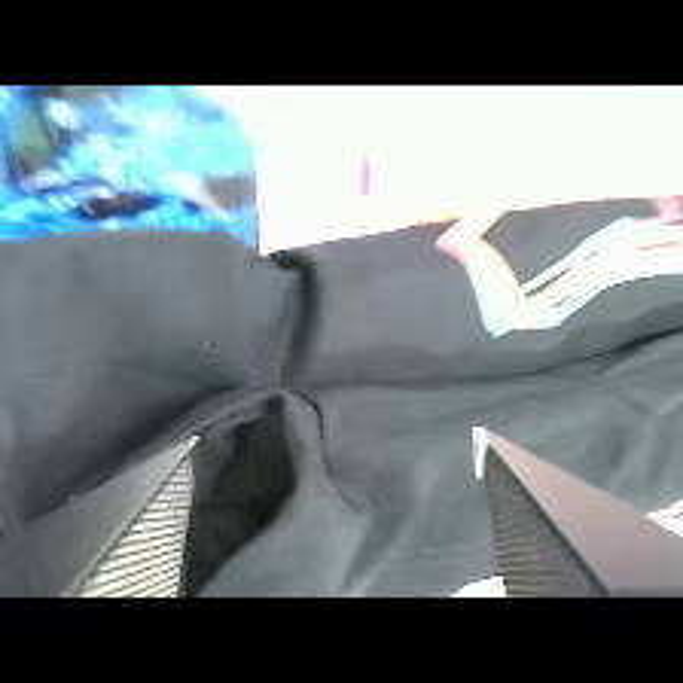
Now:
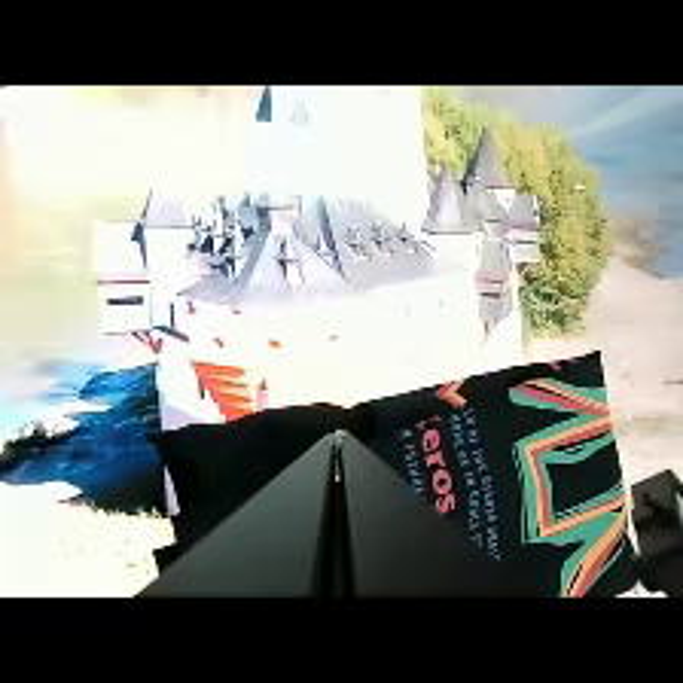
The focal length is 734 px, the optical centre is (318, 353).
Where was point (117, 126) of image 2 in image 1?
out of view
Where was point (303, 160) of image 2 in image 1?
out of view
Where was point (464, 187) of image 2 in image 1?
out of view
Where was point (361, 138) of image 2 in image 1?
out of view
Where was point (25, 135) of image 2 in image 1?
out of view
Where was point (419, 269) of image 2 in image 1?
out of view
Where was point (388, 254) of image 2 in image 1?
out of view
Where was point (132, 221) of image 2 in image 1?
out of view
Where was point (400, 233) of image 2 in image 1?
out of view
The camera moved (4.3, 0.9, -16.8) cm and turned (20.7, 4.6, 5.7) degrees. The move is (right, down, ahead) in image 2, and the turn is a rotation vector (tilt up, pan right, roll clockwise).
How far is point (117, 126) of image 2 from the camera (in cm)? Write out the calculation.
Match in image 1: out of view, so can't triangulate
Estimated depth ≈ 40.7 cm
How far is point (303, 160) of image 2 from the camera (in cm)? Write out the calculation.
Match in image 1: out of view, so can't triangulate
Estimated depth ≈ 45.5 cm
